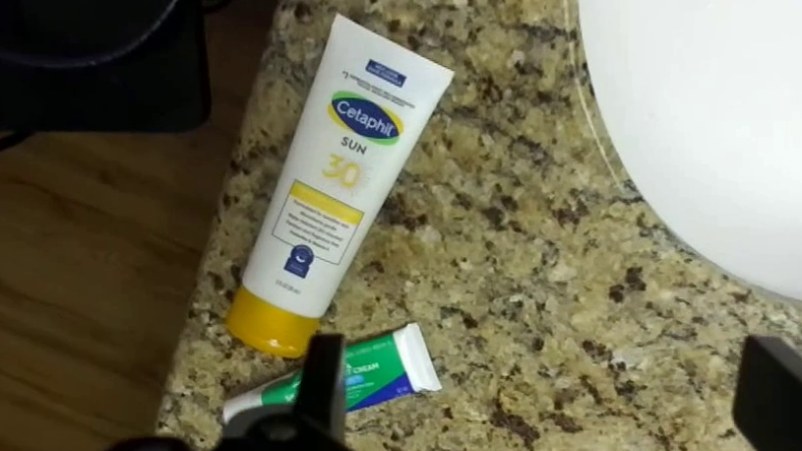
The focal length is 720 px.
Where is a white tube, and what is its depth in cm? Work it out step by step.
Position in the image: (341, 172)
Edge pixels: (245, 345), (396, 43)
Size in the image = √((396 - 245)² + (345 - 43)²) = 338 px
True size ≈ 16.5 cm
Depth = focal length · true size / size in the image = 720 · 16.5 / 338 = 35.1 cm
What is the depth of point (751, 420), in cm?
15.4
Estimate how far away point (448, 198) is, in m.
0.357
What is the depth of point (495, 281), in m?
0.368
